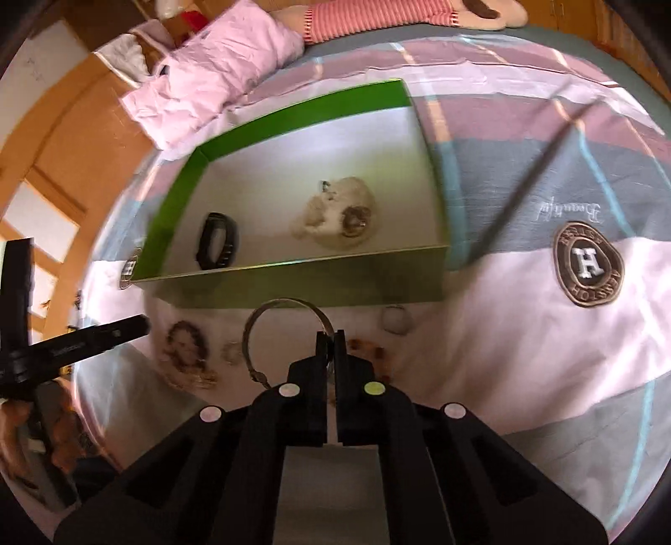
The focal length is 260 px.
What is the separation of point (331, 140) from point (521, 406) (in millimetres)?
326

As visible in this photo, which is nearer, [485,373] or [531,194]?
[485,373]

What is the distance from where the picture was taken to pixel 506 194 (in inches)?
7.49

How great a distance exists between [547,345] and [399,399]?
143 mm

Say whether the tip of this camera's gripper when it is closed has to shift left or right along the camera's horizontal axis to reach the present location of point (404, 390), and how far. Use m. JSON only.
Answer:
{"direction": "right", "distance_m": 0.048}

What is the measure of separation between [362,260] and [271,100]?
19.95 inches

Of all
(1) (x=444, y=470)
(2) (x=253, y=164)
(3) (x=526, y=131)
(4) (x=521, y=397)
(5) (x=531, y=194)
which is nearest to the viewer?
(1) (x=444, y=470)

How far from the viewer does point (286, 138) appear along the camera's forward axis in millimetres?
286

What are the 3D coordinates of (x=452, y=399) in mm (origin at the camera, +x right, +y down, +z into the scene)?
(79, 83, 142)

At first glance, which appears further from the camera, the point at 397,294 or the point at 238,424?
the point at 397,294

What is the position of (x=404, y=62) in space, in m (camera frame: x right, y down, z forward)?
(0.150, -0.431, 0.380)

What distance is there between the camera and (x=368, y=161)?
26.2 centimetres

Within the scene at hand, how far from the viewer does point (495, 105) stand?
245mm

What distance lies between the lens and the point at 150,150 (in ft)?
1.968

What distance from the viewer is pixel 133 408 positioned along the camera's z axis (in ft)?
0.731

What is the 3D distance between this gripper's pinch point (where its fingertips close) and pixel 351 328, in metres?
0.061

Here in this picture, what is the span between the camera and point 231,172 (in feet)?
1.102

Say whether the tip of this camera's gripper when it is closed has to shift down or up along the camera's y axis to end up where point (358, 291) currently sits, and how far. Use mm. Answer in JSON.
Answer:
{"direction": "up", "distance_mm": 24}

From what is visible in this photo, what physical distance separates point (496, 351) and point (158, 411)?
327 millimetres

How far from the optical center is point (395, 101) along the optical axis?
23.1 cm

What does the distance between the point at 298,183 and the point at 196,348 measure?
0.211 meters

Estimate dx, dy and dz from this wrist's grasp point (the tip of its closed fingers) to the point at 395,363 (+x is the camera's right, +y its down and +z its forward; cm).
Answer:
(4.3, 2.5, 3.7)

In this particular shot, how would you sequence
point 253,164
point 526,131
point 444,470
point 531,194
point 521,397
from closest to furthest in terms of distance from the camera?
point 444,470 → point 521,397 → point 531,194 → point 526,131 → point 253,164

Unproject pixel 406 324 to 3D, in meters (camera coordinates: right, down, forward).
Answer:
(0.053, 0.036, 0.176)

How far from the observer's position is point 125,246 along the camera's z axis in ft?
1.330

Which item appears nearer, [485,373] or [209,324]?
[485,373]

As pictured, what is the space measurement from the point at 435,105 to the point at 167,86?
28.36 inches
